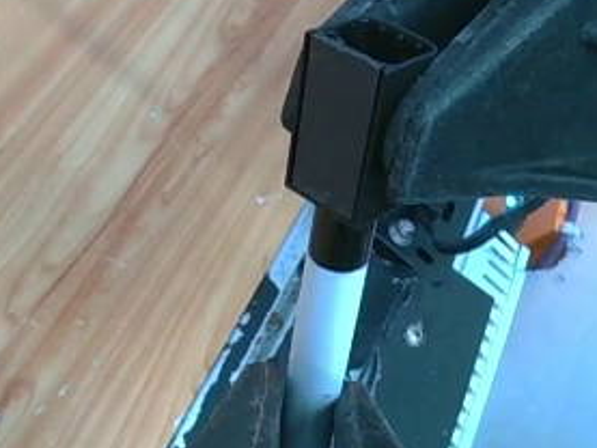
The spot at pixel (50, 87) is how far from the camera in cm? Around 34.7 centimeters.
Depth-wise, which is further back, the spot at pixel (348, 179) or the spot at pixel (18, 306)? The spot at pixel (18, 306).
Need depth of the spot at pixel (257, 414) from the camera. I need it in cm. Around 11.8 centimeters.
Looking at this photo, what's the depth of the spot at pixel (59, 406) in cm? Around 29.6 centimeters.
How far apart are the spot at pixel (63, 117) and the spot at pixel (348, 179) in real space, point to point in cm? Around 25.9 centimeters.
